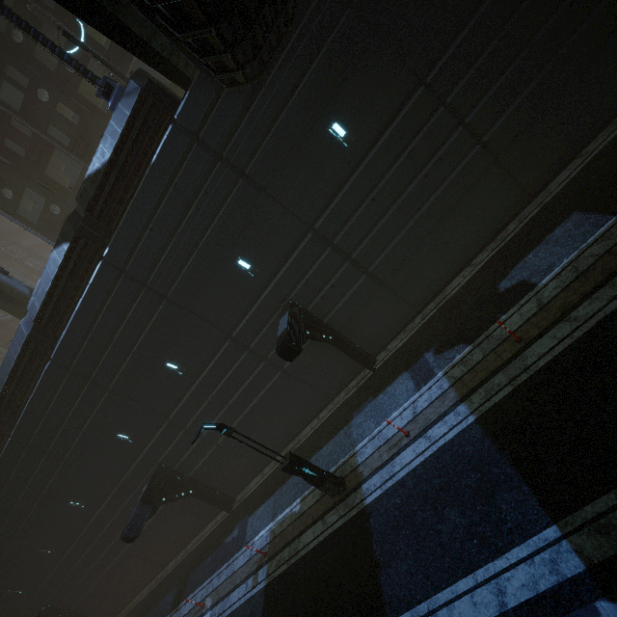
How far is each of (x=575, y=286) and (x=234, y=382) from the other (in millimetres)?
13130

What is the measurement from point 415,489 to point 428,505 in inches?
24.8

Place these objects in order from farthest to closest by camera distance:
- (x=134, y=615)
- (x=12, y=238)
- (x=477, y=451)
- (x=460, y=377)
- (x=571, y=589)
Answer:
1. (x=12, y=238)
2. (x=134, y=615)
3. (x=460, y=377)
4. (x=477, y=451)
5. (x=571, y=589)

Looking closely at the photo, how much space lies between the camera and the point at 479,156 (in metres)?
11.0

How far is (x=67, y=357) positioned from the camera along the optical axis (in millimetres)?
14086

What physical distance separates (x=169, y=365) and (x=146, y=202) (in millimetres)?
7240

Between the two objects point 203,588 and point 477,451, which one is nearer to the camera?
point 477,451

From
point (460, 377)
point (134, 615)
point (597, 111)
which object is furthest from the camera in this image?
point (134, 615)

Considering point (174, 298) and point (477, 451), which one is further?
point (174, 298)

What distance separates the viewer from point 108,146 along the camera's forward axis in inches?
446

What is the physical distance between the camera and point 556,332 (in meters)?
7.94

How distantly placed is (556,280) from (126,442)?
66.1 feet

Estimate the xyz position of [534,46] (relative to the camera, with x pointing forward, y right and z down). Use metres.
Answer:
(9.71, 7.12, -8.24)

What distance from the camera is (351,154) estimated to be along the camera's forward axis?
11.1 m

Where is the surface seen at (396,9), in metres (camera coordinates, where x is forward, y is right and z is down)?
(9.47, 2.71, -9.19)

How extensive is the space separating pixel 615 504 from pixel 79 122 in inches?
1094

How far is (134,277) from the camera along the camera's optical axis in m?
12.8

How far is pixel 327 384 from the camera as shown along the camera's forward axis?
1512 cm

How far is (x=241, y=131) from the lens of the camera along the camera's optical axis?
34.6 ft

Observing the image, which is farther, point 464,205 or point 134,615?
point 134,615

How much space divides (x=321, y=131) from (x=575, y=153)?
9.27 metres

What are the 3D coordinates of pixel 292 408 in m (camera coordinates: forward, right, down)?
(15.70, -0.81, 5.08)

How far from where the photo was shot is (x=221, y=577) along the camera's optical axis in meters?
14.4
